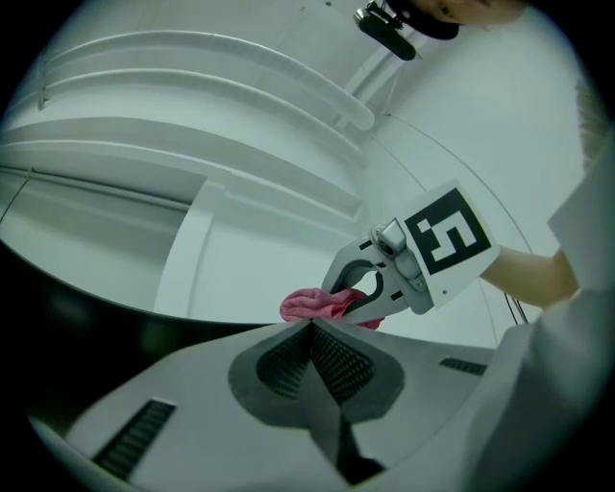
**Question:** How far is point [353, 137] from me, looking through this camera?
**Answer:** Approximately 128.9 centimeters.

**Question:** I'd like to know which is nearer the camera: point [371, 190] or point [420, 175].
**Answer:** Point [420, 175].

**Question:** Where along the depth axis is point [233, 270], counting from the camera?
**Answer:** Approximately 44.0 centimeters.

